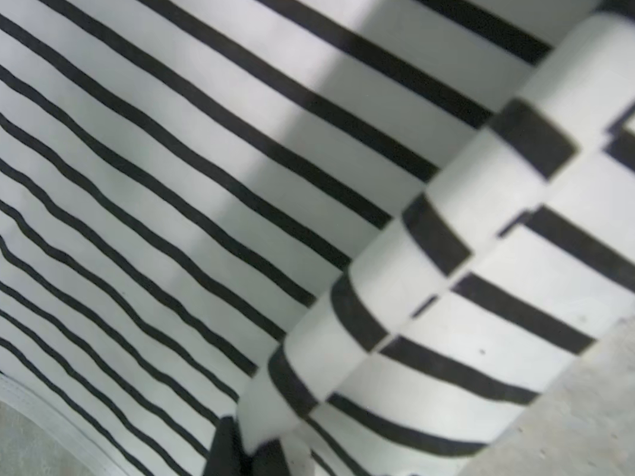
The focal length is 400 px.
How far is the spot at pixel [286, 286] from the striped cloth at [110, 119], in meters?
roughly 0.086 m
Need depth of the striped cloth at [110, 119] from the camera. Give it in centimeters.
roughly 13.3 cm
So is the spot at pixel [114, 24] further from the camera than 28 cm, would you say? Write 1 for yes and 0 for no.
0
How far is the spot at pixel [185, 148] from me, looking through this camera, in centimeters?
roughly 13.1 cm
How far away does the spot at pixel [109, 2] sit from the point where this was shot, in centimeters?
roughly 11.7 cm
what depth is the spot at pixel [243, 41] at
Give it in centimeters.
roughly 11.3 cm
